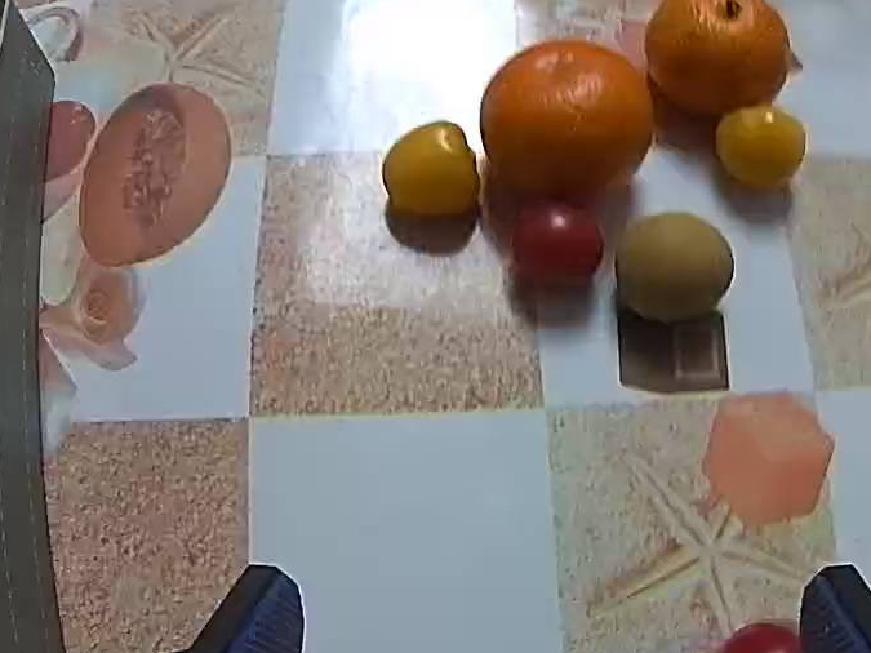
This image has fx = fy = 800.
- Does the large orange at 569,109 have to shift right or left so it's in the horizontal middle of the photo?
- left
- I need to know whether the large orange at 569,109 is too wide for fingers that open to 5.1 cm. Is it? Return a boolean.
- false
